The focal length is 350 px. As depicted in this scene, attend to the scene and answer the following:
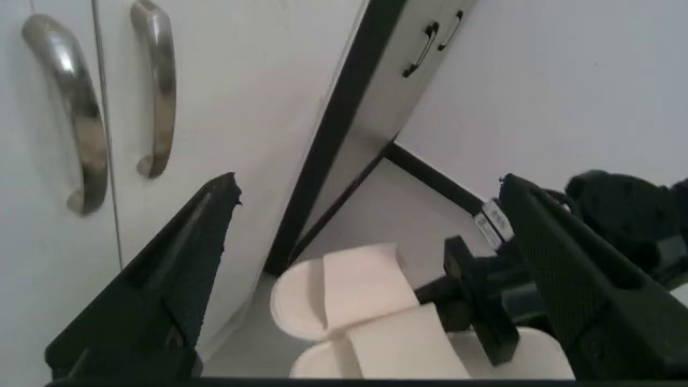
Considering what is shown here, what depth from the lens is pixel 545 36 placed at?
0.993 meters

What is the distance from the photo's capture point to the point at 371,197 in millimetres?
1279

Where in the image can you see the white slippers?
[366, 323]

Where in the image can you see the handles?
(86,116)

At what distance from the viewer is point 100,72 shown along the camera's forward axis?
17.4 centimetres

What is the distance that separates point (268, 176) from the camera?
0.428 m

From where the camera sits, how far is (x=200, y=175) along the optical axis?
0.291m

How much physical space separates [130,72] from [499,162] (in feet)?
4.081

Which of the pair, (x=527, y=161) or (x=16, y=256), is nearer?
(x=16, y=256)

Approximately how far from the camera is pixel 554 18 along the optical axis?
37.97 inches

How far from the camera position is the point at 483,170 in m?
1.271

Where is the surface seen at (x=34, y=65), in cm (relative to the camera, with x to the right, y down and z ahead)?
(-12.8, -5.5, 14.5)

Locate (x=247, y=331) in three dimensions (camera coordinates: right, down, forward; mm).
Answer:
(-230, 331, 857)

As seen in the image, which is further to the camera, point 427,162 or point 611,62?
point 427,162

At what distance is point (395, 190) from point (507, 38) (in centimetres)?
62.5

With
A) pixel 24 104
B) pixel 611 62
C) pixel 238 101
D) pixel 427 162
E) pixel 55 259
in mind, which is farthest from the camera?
pixel 427 162

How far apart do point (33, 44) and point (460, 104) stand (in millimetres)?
1202

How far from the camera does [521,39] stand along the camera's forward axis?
102.0 centimetres

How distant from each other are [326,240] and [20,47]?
959 millimetres
